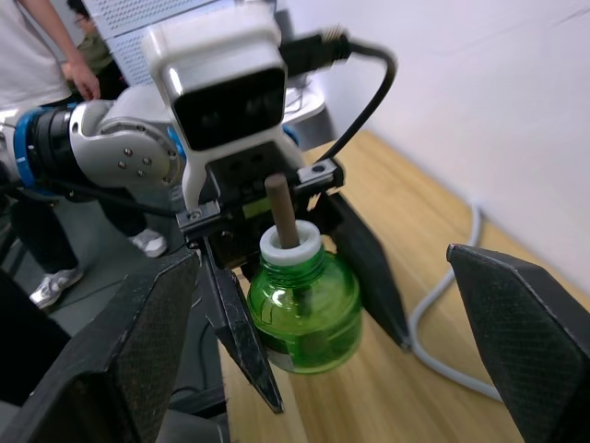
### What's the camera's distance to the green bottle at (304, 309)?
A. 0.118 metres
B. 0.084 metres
A

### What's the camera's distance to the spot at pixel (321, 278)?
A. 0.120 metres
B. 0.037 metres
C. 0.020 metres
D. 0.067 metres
A

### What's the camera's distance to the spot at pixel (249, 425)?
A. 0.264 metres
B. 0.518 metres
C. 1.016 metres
A

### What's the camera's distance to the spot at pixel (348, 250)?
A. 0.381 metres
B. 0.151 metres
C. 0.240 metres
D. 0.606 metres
B

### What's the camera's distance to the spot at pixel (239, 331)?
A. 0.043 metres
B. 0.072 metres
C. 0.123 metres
C

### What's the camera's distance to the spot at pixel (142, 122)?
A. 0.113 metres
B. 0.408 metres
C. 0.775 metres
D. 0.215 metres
D

